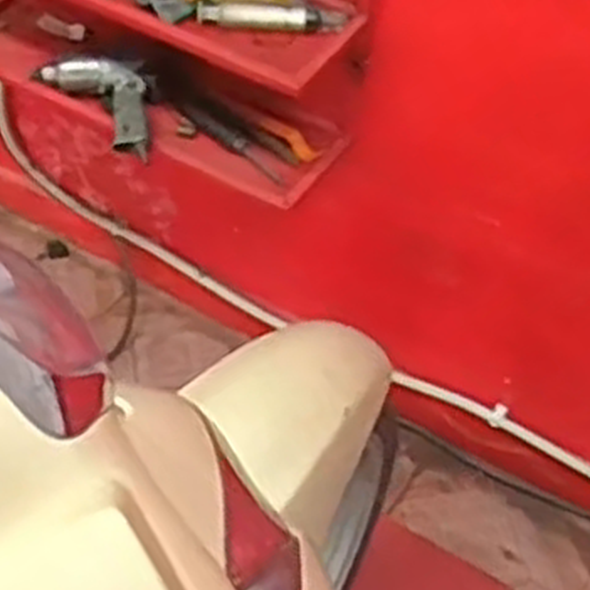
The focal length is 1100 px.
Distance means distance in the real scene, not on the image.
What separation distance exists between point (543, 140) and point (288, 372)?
0.555 meters

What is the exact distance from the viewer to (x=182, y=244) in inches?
71.24

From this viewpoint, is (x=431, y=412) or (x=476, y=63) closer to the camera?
(x=476, y=63)

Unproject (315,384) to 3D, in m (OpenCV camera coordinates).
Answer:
(0.017, 0.076, 0.948)

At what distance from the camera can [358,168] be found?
4.906 feet

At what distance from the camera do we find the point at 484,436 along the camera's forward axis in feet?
5.568

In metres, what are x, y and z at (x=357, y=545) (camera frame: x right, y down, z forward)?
(0.077, 0.309, 1.383)

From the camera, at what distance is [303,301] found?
5.607 ft

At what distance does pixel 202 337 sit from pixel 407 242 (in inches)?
19.48

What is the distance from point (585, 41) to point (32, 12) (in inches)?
32.04

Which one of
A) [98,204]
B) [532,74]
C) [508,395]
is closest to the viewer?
[532,74]

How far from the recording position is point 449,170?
4.715ft

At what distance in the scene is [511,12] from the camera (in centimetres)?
122.1

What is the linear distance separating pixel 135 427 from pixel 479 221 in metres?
0.914

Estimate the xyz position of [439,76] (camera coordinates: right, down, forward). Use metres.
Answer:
(0.179, -0.269, 1.340)

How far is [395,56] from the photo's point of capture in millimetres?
1347

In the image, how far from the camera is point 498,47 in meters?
1.266

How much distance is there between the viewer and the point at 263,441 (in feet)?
3.040

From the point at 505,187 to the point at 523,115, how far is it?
12.6 cm

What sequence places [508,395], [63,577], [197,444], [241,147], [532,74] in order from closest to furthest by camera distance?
1. [63,577]
2. [197,444]
3. [532,74]
4. [241,147]
5. [508,395]

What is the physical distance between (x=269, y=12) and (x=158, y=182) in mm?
558

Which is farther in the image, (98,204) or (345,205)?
(98,204)

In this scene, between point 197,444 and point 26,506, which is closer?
point 26,506
